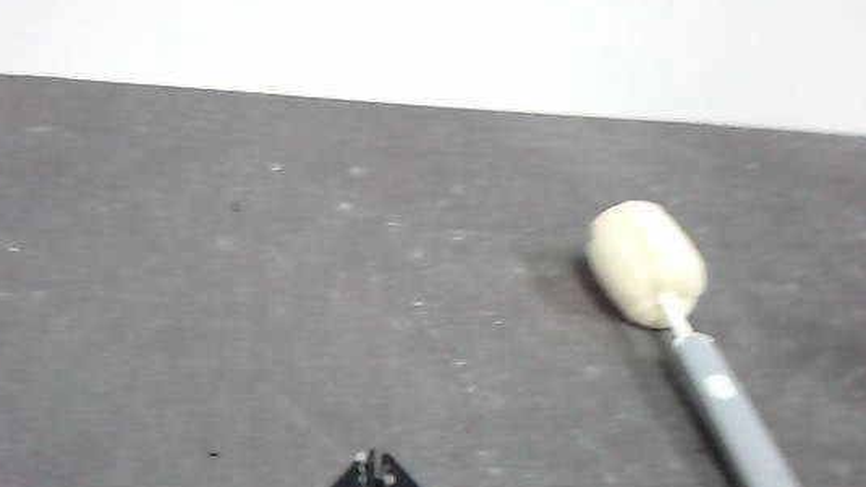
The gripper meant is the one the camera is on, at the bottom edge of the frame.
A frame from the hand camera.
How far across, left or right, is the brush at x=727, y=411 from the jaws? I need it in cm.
15.9 cm to the right
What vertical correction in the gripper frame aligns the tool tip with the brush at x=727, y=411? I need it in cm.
7.9 cm down
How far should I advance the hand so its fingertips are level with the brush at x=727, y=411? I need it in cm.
approx. 18.5 cm
